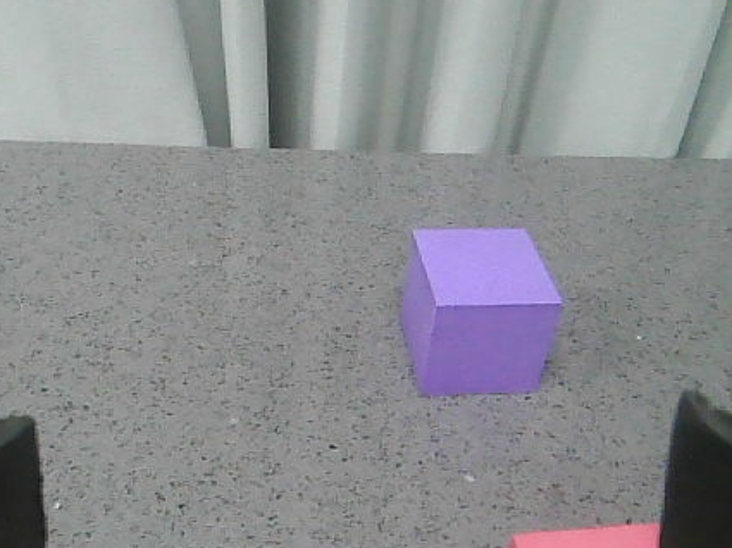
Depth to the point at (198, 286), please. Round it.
47 cm.
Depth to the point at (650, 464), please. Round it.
40 cm.
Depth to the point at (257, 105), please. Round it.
59 cm.
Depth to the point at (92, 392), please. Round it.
40 cm.
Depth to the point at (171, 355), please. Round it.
43 cm.
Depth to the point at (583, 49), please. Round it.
60 cm.
